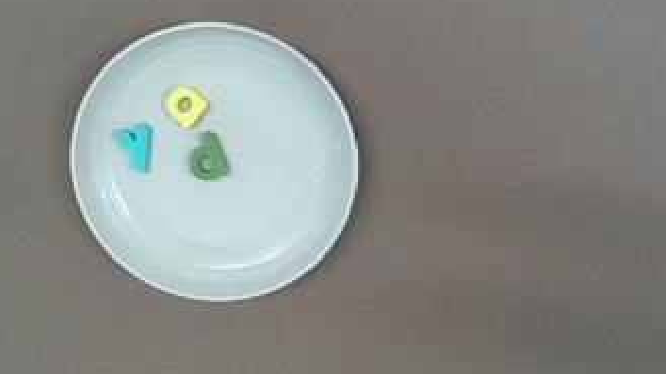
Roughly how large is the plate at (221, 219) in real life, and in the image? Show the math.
True size ≈ 19.9 cm
Edge pixels: (70, 162), (356, 162)
Apparent size = 356 − 70 = 286 px
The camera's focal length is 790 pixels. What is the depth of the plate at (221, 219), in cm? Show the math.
Depth = focal length × true size / apparent size = 790 × 19.9 / 286 = 55.0 cm
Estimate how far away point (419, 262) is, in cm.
58.8
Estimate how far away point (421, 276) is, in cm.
59.0
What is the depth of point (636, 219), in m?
0.581
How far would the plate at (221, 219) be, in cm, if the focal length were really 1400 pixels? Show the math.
Depth = focal length × true size / apparent size = 1400 × 19.9 / 286 = 97.4 cm
